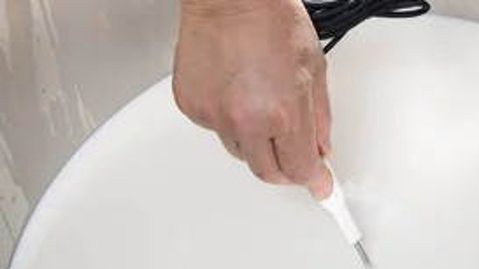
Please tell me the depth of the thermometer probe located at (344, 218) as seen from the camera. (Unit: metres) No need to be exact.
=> 1.4 m
